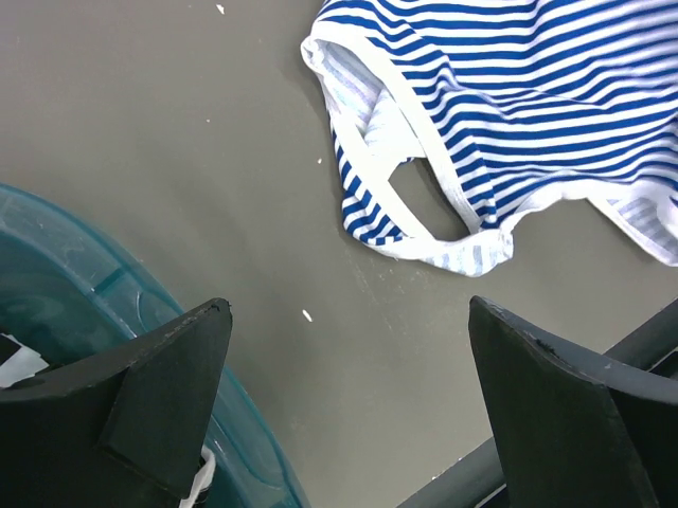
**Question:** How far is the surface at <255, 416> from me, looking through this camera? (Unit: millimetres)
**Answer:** 154 mm.

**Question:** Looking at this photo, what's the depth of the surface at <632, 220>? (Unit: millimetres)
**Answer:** 278 mm.

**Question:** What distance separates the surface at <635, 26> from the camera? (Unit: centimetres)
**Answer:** 24.7 cm.

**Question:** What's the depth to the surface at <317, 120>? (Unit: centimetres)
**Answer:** 24.6 cm.

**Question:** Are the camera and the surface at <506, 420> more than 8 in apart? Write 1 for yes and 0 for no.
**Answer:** 0

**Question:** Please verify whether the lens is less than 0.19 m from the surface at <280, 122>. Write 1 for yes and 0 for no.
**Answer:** 0

